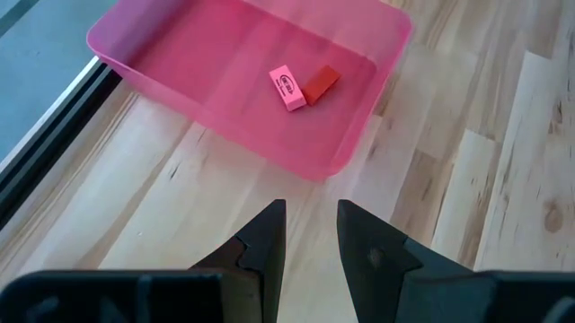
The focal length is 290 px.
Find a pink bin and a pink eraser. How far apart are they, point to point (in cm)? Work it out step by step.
Pink bin: pixel (194, 50), depth: about 33.2 cm
Pink eraser: pixel (282, 77), depth: about 31.8 cm
Gap across the image: about 10.7 cm
Depth gap = 33.2 - 31.8 = 1.4 cm
Distance = sqrt(gap across the image^2 + depth gap^2) = sqrt(10.7^2 + 1.4^2) = 10.8 cm
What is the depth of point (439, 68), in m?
0.347
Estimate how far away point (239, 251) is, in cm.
6.6
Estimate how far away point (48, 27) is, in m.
1.425
